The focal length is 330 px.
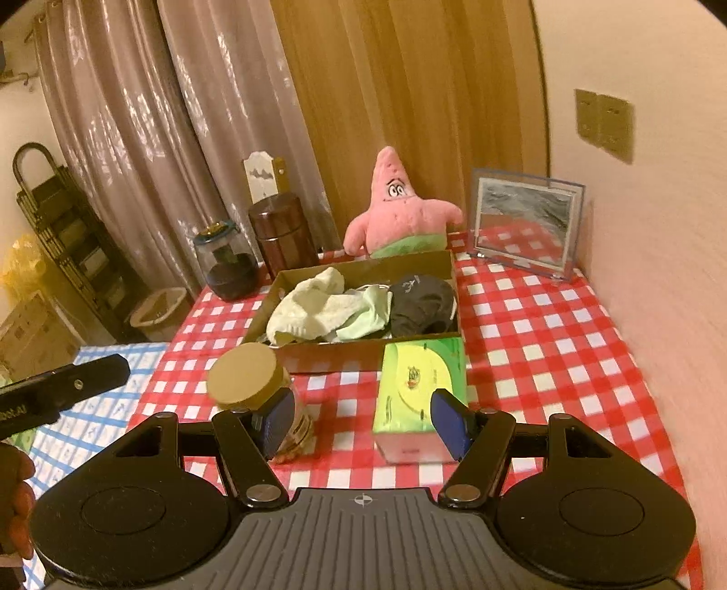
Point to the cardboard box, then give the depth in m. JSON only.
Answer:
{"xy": [327, 356], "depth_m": 0.483}

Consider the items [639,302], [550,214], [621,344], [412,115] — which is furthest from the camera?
[412,115]

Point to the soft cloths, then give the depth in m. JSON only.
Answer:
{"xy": [327, 309], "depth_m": 0.537}

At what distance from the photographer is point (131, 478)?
0.052m

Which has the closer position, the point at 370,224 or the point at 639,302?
the point at 639,302

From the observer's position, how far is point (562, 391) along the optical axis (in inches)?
15.03

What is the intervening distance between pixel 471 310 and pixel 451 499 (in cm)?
51.6

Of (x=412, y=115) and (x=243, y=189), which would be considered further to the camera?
(x=243, y=189)

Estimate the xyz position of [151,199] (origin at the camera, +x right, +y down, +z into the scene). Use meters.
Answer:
(-1.221, -0.666, 1.602)

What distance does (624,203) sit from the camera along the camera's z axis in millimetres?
361

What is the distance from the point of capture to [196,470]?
0.407m

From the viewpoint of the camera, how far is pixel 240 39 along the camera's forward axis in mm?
1067

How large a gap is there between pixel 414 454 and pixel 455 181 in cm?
55.9

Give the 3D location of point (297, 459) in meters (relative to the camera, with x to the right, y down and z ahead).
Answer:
(-0.085, 0.188, 0.408)

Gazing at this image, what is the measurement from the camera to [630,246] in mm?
369

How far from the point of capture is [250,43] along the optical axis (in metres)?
1.093

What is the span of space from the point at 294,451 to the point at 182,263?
187.3 cm

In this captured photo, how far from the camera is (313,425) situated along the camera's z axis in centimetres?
43.6

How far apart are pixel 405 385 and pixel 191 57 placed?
1727 mm
